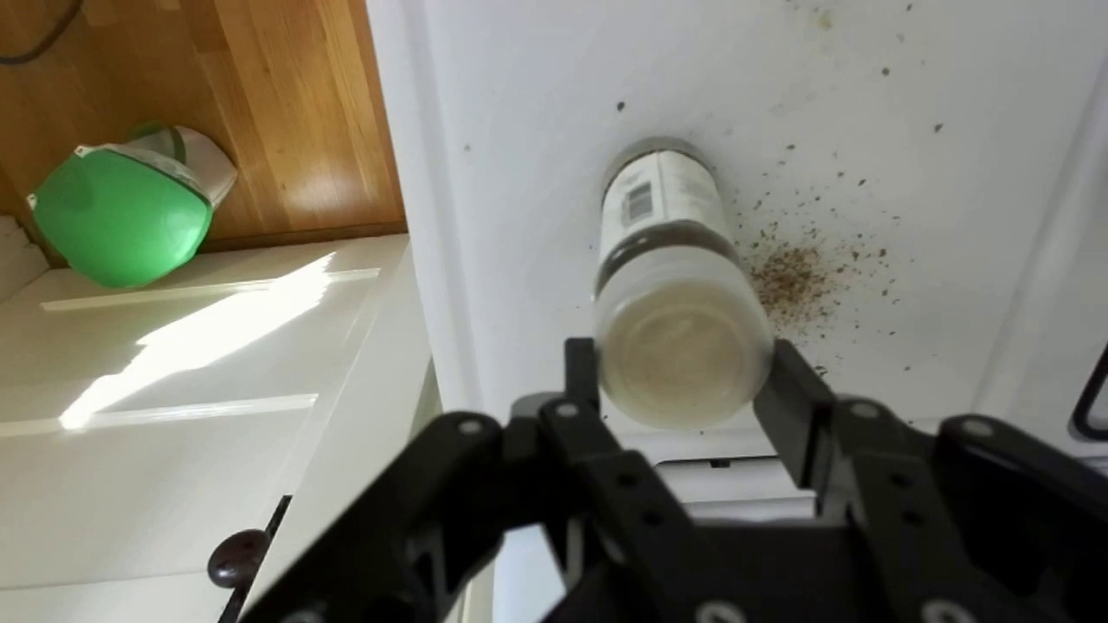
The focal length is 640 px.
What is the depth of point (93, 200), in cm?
104.9
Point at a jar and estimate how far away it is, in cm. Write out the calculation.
Location: (679, 291)
Endpoints: (594, 322), (739, 266)
Apparent span = sqrt((739 - 594)^2 + (322 - 266)^2) = 155 px
Physical span ≈ 4.0 cm
Distance = focal length * physical span / apparent span = 640 * 4.0 / 155 = 16.5 cm
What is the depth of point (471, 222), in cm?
26.6
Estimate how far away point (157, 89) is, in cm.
119.5
